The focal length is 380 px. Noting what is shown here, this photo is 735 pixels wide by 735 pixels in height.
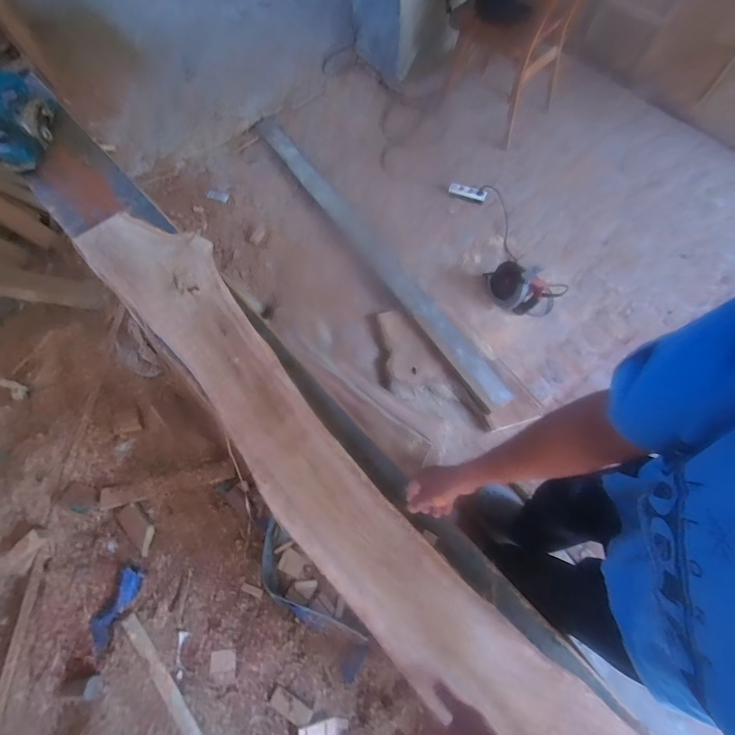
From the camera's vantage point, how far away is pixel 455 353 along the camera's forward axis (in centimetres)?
150.0

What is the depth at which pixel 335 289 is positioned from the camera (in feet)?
5.50

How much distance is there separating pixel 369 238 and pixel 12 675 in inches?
75.87

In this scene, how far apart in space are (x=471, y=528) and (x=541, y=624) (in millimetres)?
597

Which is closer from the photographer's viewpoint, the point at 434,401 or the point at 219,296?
the point at 219,296

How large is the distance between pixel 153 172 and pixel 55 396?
1365mm

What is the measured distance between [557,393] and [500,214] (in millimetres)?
939

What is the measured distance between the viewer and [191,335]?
0.84 meters

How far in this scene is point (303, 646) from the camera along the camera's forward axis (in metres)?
1.09

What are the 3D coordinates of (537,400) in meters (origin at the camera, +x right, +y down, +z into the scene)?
(0.655, 0.127, 1.454)

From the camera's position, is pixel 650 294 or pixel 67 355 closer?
pixel 67 355

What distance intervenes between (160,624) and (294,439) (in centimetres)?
80.3

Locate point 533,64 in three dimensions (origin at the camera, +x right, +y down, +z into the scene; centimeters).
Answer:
(85.0, -155.1, 193.6)

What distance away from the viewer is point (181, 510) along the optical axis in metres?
1.25

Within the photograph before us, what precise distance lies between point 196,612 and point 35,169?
1.34 metres

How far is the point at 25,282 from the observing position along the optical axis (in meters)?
1.48

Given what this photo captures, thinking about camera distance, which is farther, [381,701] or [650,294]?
[650,294]

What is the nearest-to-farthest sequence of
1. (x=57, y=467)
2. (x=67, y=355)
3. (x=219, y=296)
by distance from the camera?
(x=219, y=296) < (x=57, y=467) < (x=67, y=355)

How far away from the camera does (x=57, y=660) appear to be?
1.09 m

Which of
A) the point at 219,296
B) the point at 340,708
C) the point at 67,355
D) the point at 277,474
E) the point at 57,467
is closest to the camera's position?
the point at 277,474

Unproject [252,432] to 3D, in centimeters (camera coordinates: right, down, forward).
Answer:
(-23.4, 13.2, 76.8)

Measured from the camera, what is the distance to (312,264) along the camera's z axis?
176.4 cm

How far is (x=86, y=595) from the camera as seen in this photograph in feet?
3.77
